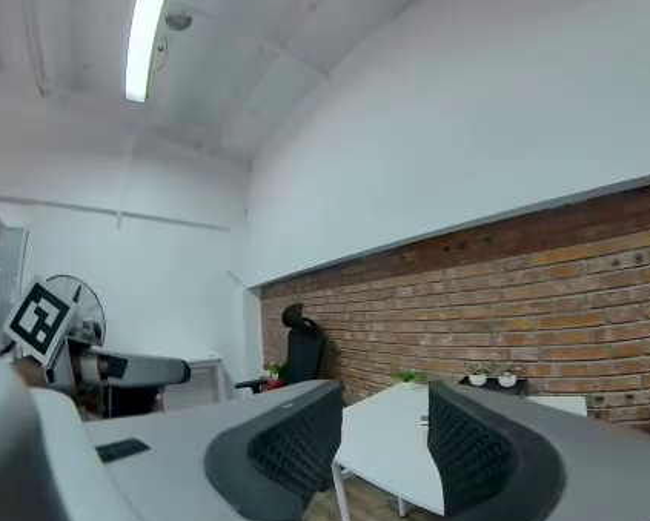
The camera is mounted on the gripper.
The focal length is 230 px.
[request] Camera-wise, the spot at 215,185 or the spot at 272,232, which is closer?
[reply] spot at 272,232
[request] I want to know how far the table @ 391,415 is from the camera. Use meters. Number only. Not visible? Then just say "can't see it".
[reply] 0.77
